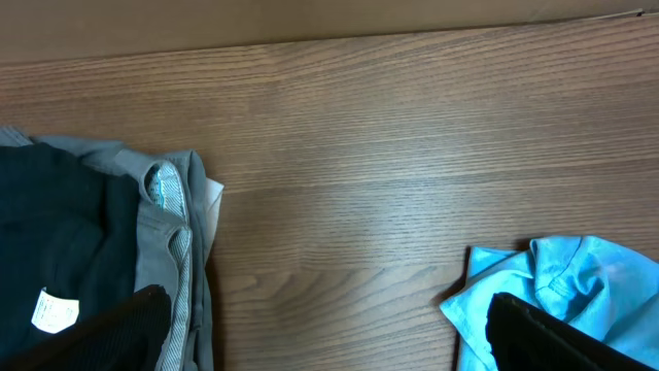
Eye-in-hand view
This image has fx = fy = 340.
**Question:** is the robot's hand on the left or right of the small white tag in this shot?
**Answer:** right

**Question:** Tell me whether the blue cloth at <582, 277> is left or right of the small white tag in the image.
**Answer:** right

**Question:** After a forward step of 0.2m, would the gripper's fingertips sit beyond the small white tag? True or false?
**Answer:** true

